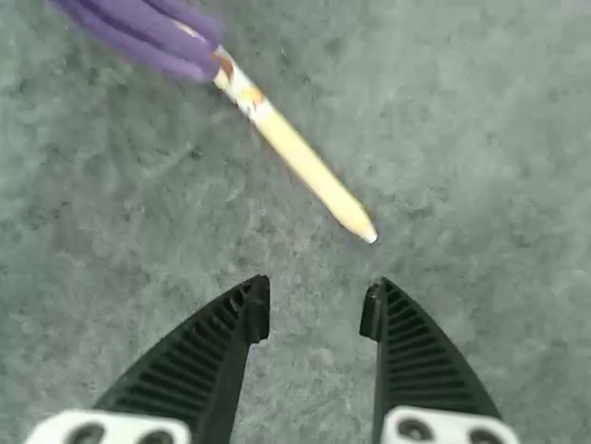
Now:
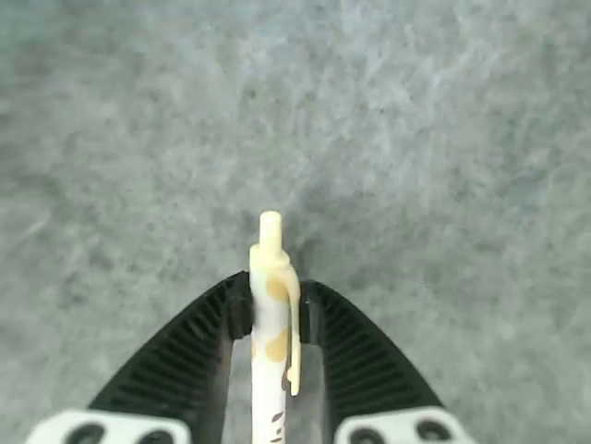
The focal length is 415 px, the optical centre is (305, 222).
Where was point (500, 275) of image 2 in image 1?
[561, 235]
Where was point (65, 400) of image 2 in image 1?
hidden
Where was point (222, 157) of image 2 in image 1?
[364, 146]
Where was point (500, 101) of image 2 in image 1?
[543, 108]
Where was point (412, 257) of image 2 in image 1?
[496, 221]
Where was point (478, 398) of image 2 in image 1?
[559, 355]
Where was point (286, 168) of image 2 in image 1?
[407, 153]
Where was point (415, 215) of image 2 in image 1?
[496, 187]
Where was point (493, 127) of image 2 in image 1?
[541, 125]
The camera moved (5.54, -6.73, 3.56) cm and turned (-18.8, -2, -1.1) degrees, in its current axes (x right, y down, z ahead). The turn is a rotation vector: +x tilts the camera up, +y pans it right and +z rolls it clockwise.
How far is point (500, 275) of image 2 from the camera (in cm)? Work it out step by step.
Same point in image 1: (561, 235)
Lens distortion: small
Corrected for the turn = (561, 235) rotated by (18.8, 2, 1.1) degrees = (594, 99)
Shift in y = 99 - 275 = -176 px
Pixels from centre = 99 - 222 = -123 px
Depth = (focal length × move down - pixels from centre × move ahead) / shift = (415 × (-6.73) - (-123) × 3.56) / (-176) = (-2792.95 - (-437.88)) / (-176) = -2355.07 / (-176) = 13.4 cm
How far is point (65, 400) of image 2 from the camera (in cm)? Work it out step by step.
Same point in image 1: hidden, so can't triangulate
Depth by eye ≈ 15.6 cm
